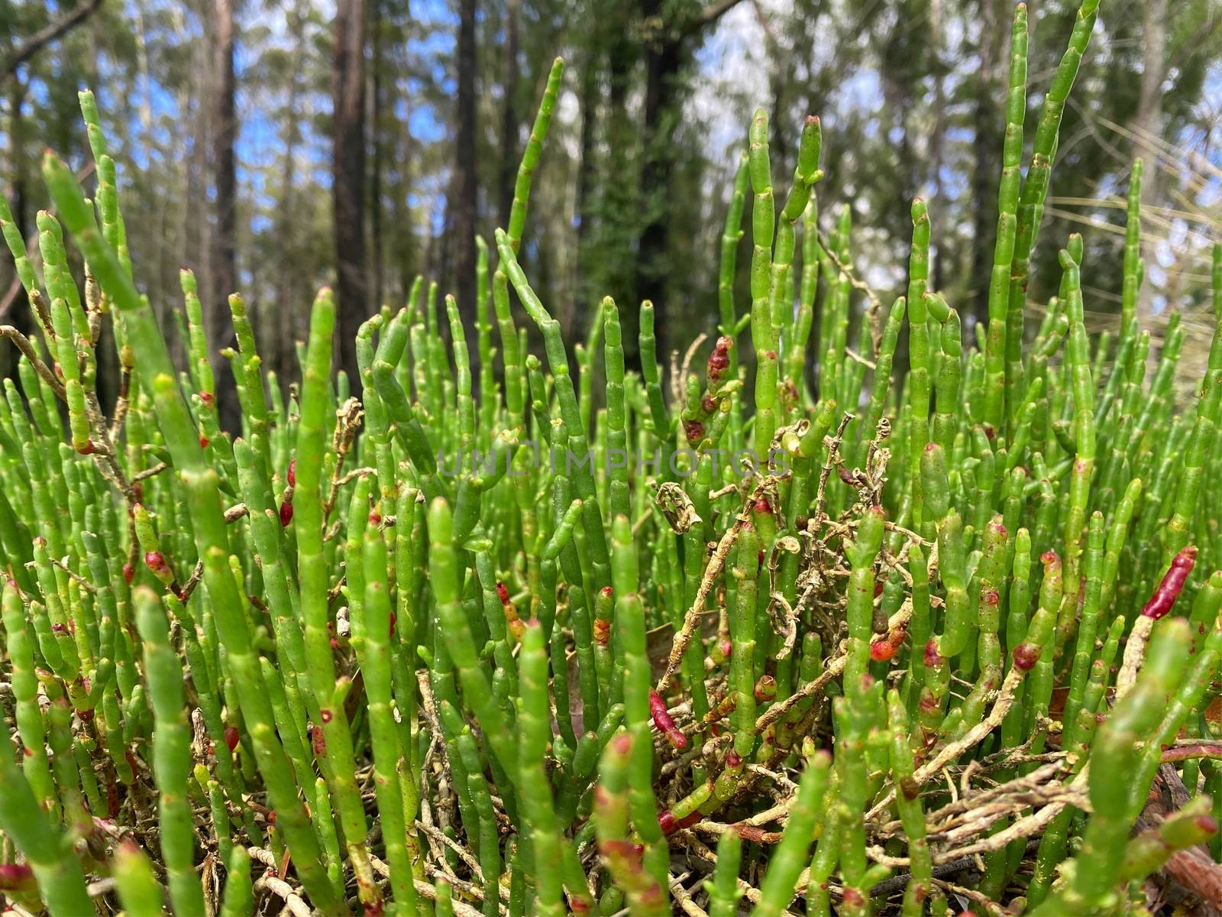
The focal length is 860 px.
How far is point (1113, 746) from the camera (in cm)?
10.4
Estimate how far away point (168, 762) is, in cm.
11.0
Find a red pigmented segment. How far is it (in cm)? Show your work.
Location: (1171, 584)
Opposite edges: (1152, 617), (1193, 547)
Span in pixels = √((1193 - 1152)² + (617 - 547)²) = 81 px
True span ≈ 1.2 cm
Depth = focal length × true span / span in pixels = 860 × 1.2 / 81 = 12.7 cm
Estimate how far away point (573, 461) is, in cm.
13.7
